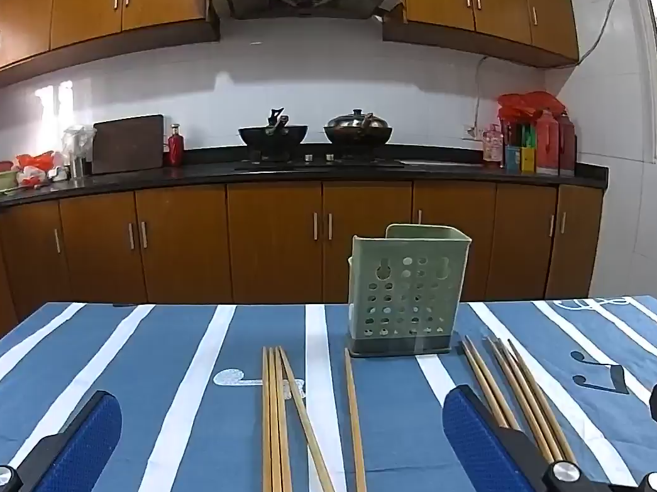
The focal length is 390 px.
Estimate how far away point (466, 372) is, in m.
0.390
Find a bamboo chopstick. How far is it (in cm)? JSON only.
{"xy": [351, 389], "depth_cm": 37.1}
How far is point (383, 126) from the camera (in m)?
1.597
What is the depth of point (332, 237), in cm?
154.5
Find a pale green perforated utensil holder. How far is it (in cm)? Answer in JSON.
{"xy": [407, 276], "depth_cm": 40.1}
